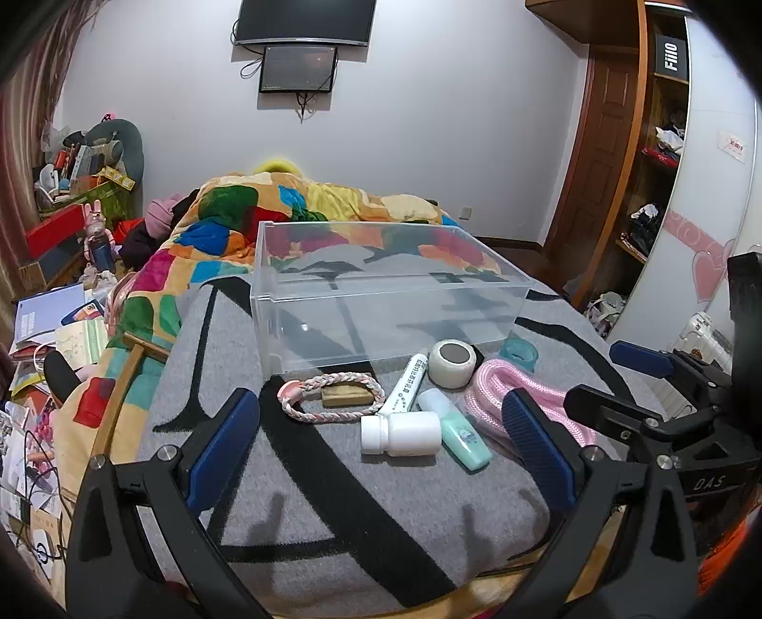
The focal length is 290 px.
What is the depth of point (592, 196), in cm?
166.6
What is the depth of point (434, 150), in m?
1.674
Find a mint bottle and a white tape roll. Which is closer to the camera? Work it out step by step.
Mint bottle: pixel (459, 436), depth ≈ 17.6 cm
White tape roll: pixel (451, 363), depth ≈ 22.0 cm
Compare the depths: 17.6 < 22.0
Closer to the camera: mint bottle
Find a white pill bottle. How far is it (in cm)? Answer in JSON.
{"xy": [400, 434], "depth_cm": 16.2}
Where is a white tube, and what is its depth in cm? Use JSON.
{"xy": [407, 384], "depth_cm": 21.5}
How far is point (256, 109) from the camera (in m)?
1.239
